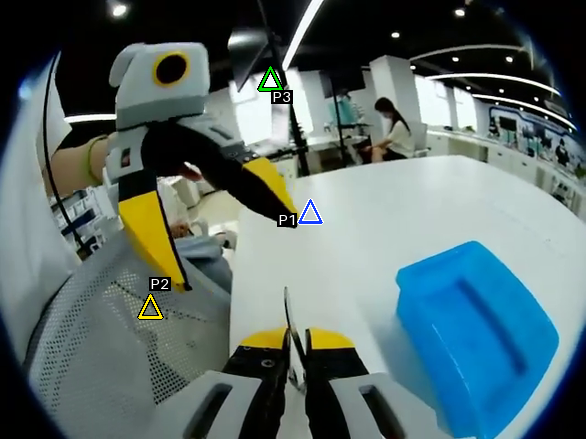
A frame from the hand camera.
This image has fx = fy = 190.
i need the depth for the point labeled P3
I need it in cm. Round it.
312 centimeters from the camera.
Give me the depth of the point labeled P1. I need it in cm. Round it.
I'd say 41 centimeters.
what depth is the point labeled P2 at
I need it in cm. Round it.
Its depth is about 14 centimeters.
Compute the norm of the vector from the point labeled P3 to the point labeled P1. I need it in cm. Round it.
430 centimeters
